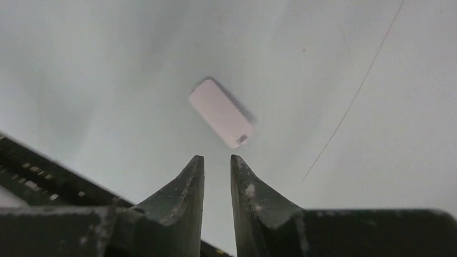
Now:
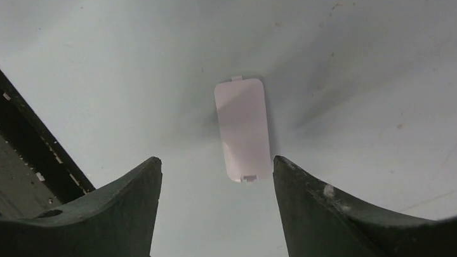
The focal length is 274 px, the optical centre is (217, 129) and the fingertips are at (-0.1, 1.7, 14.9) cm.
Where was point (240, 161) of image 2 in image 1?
[229, 131]
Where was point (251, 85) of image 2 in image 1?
[206, 85]
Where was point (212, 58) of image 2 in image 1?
[177, 85]
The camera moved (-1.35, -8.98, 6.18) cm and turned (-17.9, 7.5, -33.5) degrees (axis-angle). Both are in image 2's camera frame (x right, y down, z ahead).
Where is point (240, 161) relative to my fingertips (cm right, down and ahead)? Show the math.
Same point in image 1: (229, 131)
Lens distortion: small
Without the rotation = (229, 131) rotated by (17.9, -7.5, 33.5) degrees = (217, 44)
Disparity in y = 44 - 161 = -117 px
Pixels from centre = 44 - 129 = -85 px
Depth = (focal length × move down - pixels from centre × move ahead) / disparity = (274 × (-8.98) - (-85) × 6.18) / (-117) = (-2460.52 - (-525.3)) / (-117) = -1935.22 / (-117) = 16.5 cm
Right of the camera = (x - centre x) × depth / focal length = (240 - 217) × 16.5 / 274 = 1.4 cm
Down from the camera = (y - centre y) × depth / focal length = (161 - 129) × 16.5 / 274 = 1.9 cm
Offset = (right, down, depth) - fingertips = (1.4, 1.9, 16.5) - (-0.1, 1.7, 14.9) = (1.5, 0.2, 1.6) cm
Between the fingers? maybe
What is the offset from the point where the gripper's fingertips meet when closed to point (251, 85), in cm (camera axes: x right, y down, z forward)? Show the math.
Same point in image 1: (206, 85)
Lens distortion: small
Without the rotation = (206, 85) rotated by (17.9, -7.5, 33.5) degrees = (224, -16)
Disparity in y = -16 - 85 = -101 px
Pixels from centre = -16 - 129 = -145 px
Depth = (focal length × move down - pixels from centre × move ahead) / disparity = (274 × (-8.98) - (-145) × 6.18) / (-101) = (-2460.52 - (-896.1)) / (-101) = -1564.42 / (-101) = 15.5 cm
Right of the camera = (x - centre x) × depth / focal length = (251 - 217) × 15.5 / 274 = 1.9 cm
Down from the camera = (y - centre y) × depth / focal length = (85 - 129) × 15.5 / 274 = -2.5 cm
Offset = (right, down, depth) - fingertips = (1.9, -2.5, 15.5) - (-0.1, 1.7, 14.9) = (2.0, -4.2, 0.6) cm
Between the fingers? no
